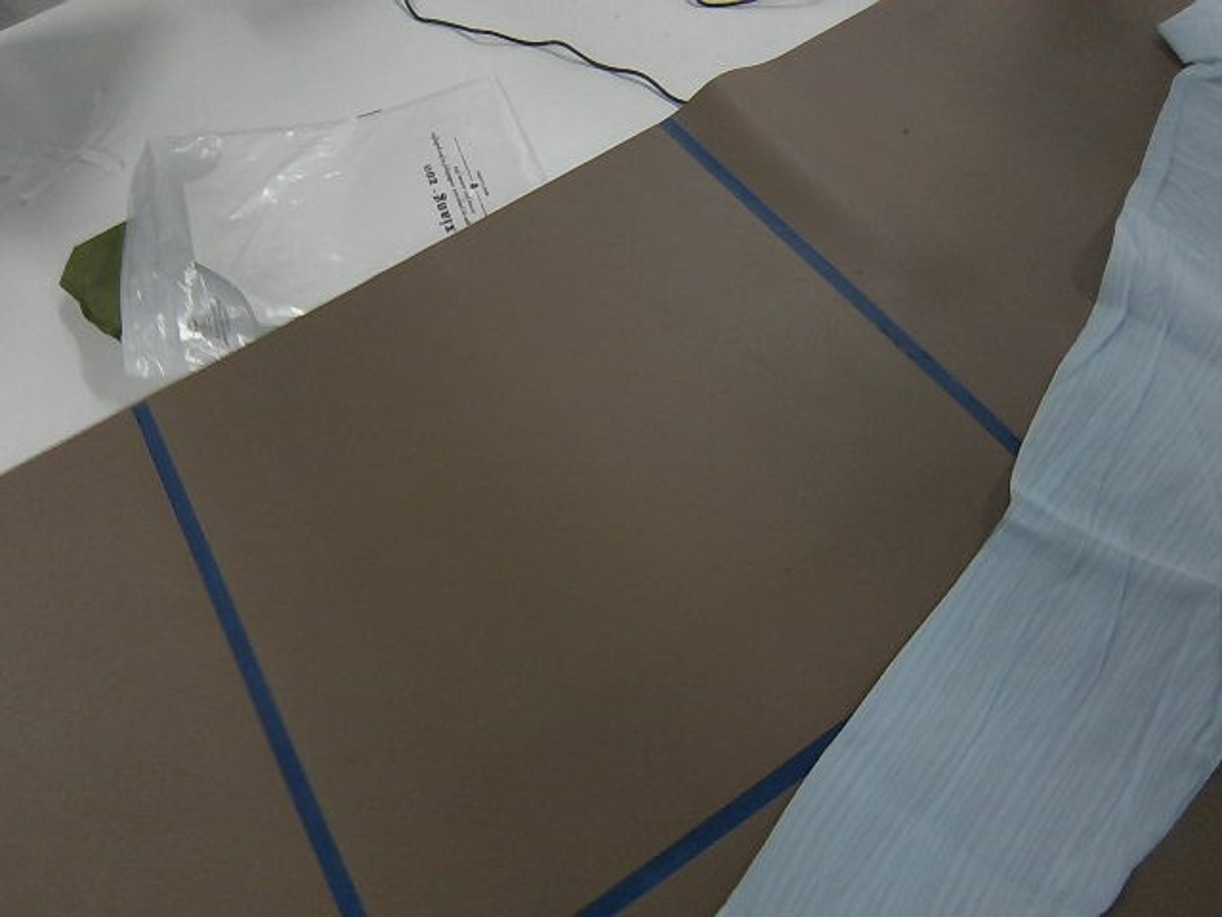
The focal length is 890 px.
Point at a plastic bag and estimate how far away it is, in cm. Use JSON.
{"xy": [256, 224], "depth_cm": 74.9}
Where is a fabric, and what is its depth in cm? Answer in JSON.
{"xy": [1037, 736], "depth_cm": 40.9}
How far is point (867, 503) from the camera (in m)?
0.475
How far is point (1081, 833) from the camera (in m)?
0.388
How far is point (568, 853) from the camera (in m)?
0.407
